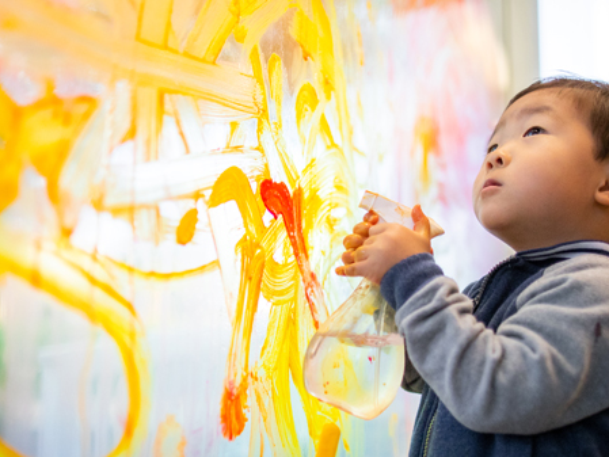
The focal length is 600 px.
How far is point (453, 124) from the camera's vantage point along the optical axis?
138cm

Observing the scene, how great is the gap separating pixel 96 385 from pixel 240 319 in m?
0.21

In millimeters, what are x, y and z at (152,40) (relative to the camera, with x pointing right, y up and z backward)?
(-173, 214, -679)

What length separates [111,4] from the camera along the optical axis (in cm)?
64

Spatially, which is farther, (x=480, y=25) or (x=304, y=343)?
(x=480, y=25)

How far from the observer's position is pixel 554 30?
68.6 inches

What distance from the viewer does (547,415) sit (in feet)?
1.50

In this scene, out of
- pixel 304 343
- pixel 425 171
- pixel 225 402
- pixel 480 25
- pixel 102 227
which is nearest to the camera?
pixel 102 227

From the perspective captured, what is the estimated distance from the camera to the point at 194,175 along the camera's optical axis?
0.71 metres

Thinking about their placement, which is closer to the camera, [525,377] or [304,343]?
[525,377]

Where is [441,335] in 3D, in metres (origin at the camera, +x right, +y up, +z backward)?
(0.10, -0.08, -0.47)

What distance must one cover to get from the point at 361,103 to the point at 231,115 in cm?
35

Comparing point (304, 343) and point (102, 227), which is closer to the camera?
point (102, 227)

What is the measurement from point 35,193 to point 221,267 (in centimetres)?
25

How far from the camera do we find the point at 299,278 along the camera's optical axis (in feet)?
2.86

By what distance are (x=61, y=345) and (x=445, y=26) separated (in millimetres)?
1108

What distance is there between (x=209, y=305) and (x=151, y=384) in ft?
0.40

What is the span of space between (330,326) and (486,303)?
0.16 meters

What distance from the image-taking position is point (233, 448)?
0.74m

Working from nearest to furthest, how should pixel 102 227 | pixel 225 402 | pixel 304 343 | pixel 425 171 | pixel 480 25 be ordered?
pixel 102 227
pixel 225 402
pixel 304 343
pixel 425 171
pixel 480 25

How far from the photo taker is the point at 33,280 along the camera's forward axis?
0.57 meters

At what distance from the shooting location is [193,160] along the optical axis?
2.34 feet

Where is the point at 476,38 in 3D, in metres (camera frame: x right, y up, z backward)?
(0.42, 0.47, -1.52)
